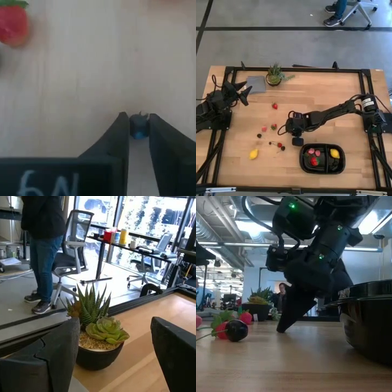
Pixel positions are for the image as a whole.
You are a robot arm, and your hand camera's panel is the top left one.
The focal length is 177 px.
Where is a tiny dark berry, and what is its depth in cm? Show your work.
Location: (138, 129)
Edge pixels: (139, 112), (139, 139)
Apparent size = 139 - 112 = 27 px
True size: about 1.6 cm
Depth = focal length * true size / apparent size = 177 * 1.6 / 27 = 10.5 cm
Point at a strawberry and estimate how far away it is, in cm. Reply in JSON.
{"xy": [6, 22], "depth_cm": 10.6}
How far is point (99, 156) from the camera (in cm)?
6.1
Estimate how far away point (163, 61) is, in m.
0.112
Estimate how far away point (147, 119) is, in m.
0.107
